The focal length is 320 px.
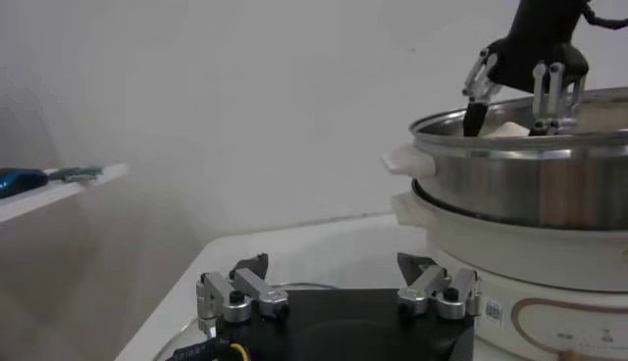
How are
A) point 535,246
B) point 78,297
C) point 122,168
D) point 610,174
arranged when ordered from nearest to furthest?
point 610,174
point 535,246
point 122,168
point 78,297

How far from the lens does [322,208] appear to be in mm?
712

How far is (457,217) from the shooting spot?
0.30 metres

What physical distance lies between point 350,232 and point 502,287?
1.228 ft

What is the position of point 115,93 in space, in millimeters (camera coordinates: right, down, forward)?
(-418, -186, 662)

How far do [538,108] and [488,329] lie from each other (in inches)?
8.32

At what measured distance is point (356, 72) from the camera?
0.63 meters

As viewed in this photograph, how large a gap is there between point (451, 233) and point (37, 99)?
83.5cm

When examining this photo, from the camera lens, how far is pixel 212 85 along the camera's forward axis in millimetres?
649

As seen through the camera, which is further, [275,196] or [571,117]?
[275,196]

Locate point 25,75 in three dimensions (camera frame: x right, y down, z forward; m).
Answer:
(-0.603, -0.224, 0.659)

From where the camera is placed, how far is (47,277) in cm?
79.9

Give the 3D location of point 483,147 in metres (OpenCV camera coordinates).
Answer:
(0.135, -0.029, 0.260)

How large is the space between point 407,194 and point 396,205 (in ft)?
0.07

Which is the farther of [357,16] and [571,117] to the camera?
[357,16]

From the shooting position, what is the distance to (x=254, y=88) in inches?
25.45

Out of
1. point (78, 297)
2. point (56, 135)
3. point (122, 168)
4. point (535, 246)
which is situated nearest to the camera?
point (535, 246)

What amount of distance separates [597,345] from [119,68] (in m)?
0.82

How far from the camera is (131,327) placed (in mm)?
832

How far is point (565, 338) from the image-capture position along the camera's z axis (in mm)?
263

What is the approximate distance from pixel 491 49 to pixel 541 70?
6.3 cm

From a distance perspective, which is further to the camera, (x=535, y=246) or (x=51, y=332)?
(x=51, y=332)

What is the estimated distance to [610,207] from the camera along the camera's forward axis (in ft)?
0.73
